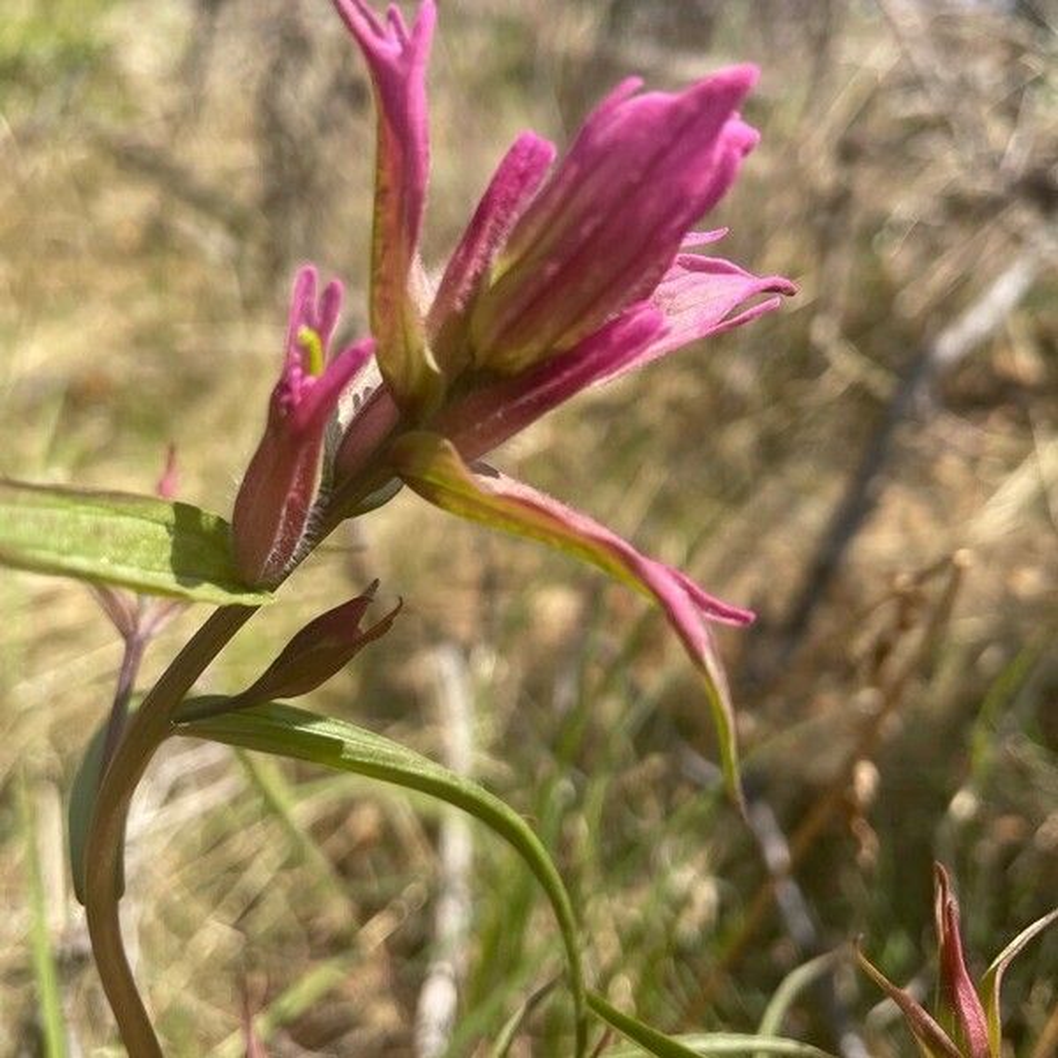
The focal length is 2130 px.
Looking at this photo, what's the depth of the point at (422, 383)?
5.3 inches from the camera.
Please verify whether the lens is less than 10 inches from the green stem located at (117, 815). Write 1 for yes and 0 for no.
1
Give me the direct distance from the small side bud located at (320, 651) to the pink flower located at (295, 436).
Around 0.8 inches.
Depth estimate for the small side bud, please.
5.7 inches, roughly.
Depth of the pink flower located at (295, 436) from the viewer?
The depth is 5.2 inches.
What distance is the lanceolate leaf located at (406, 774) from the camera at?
Its depth is about 5.5 inches.
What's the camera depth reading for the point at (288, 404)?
About 5.2 inches from the camera.
